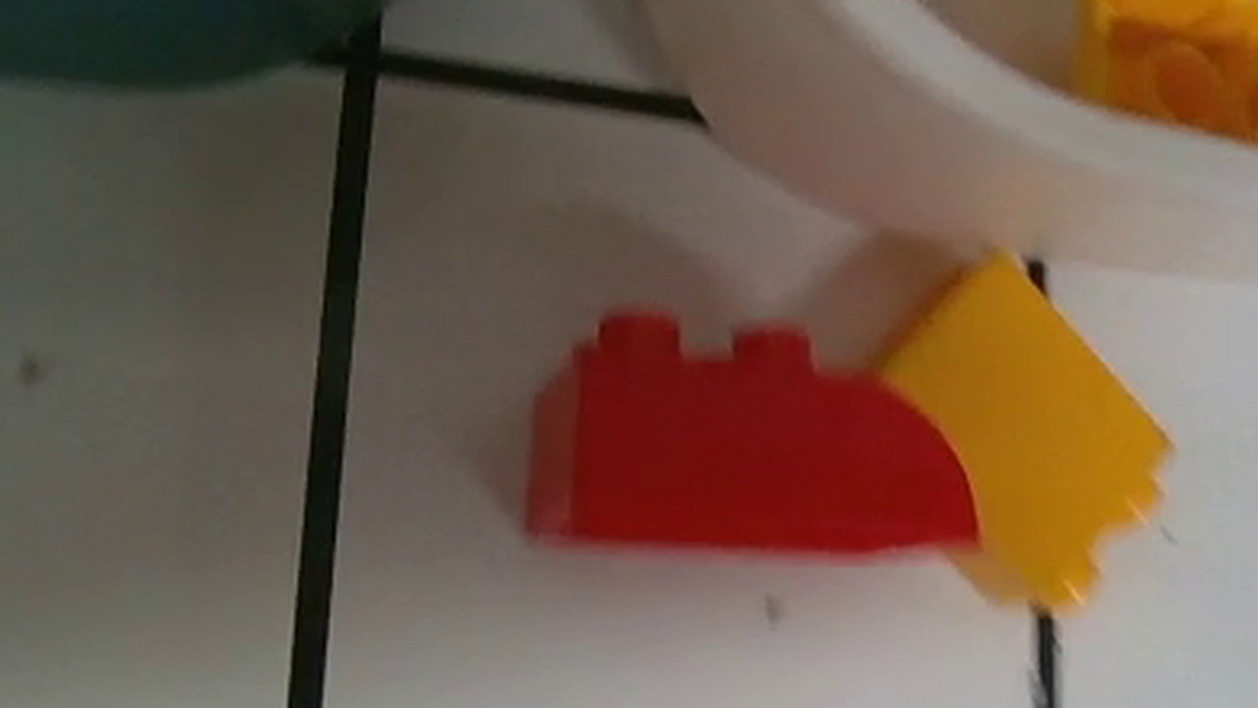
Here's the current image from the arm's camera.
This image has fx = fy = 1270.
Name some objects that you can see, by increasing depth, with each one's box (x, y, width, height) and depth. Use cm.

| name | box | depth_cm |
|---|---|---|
| red toy block | [525, 314, 455, 240] | 13.6 |
| yellow toy block | [877, 256, 295, 356] | 17.1 |

